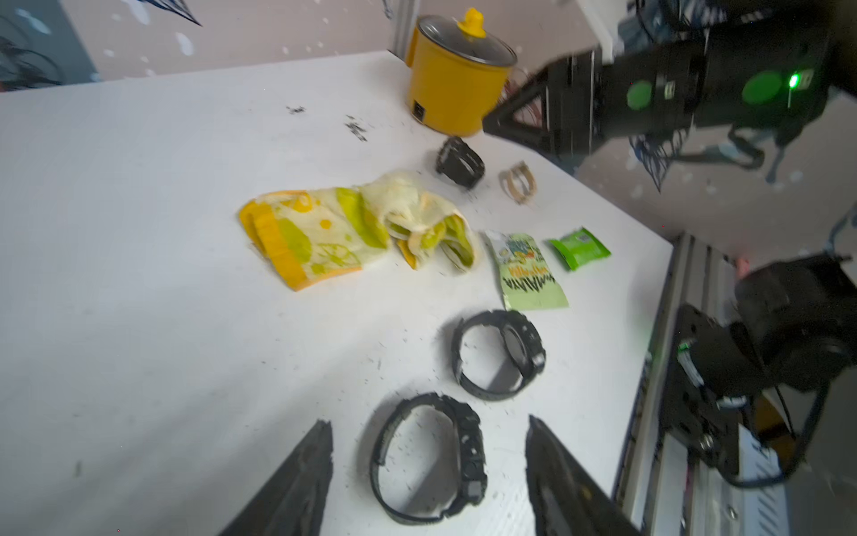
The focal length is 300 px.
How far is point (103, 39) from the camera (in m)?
0.390
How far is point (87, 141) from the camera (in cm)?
32.5
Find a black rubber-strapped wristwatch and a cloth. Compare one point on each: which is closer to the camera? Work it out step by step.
Black rubber-strapped wristwatch: at (513, 324), depth ≈ 27.1 cm
Cloth: at (319, 231), depth ≈ 31.9 cm
Comparison: 27.1 < 31.9
Closer to the camera: black rubber-strapped wristwatch
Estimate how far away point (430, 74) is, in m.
0.476
